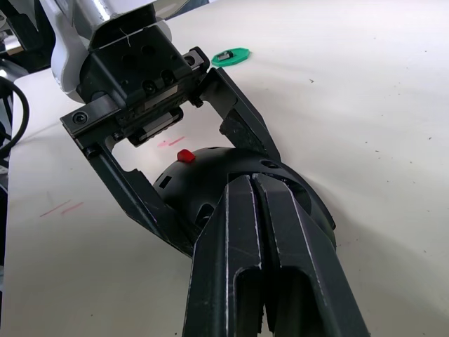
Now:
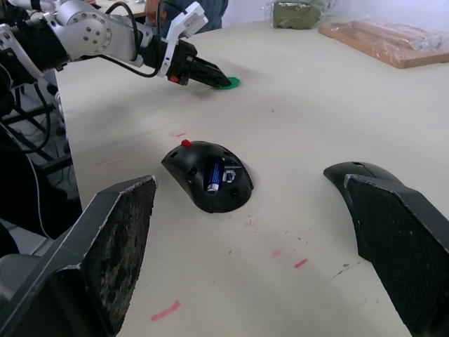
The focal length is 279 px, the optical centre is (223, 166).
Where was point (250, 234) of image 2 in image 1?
out of view
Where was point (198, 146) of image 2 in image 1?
[209, 158]
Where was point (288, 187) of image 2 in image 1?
[410, 212]
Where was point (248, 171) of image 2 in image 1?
[311, 189]
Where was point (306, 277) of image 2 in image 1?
out of view
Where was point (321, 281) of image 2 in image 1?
out of view
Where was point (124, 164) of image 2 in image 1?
[87, 208]
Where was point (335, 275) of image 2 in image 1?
out of view
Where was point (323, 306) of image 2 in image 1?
out of view
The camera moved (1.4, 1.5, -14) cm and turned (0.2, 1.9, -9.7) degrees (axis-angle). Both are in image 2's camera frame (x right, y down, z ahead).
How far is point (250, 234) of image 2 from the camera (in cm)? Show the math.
Match in image 1: out of view, so can't triangulate
Depth by eye ~ 22.7 cm
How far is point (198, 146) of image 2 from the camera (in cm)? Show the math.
Match in image 1: (209, 158)
Lens distortion: small
With the camera's turn undone = (209, 158) rotated by (-0.2, -1.9, 9.7) degrees = (201, 156)
Disparity in y = 156 - 146 = 10 px
Pixels from centre = 156 - 166 = -10 px
Depth = (focal length * move down - pixels from centre * move ahead) / disparity = (279 * 1.5 - (-10) * (-14)) / 10 = (418.5 - 140) / 10 = 278.5 / 10 = 27.9 cm
